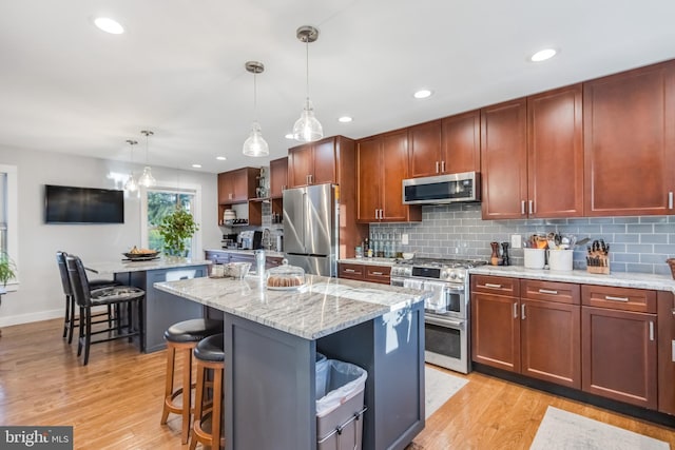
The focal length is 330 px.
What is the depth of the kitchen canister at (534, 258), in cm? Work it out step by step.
Opposite edges: (523, 258), (546, 258)
Real size ≈ 19.8 cm
Size in the image = 546 - 523 = 23 px
Distance from the camera = focal length · real size / size in the image = 330 · 19.8 / 23 = 284.1 cm
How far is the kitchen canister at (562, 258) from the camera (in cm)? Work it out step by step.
Opposite edges: (547, 260), (573, 260)
Real size ≈ 21.0 cm
Size in the image = 573 - 547 = 26 px
Distance from the camera = focal length · real size / size in the image = 330 · 21.0 / 26 = 266.5 cm
